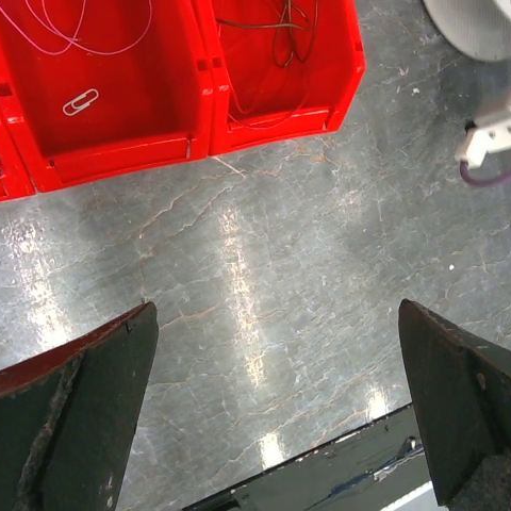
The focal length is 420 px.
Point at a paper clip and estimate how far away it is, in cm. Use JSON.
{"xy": [82, 101], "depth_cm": 30.2}
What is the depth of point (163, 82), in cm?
31.7
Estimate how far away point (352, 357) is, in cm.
44.7
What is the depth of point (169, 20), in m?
0.27
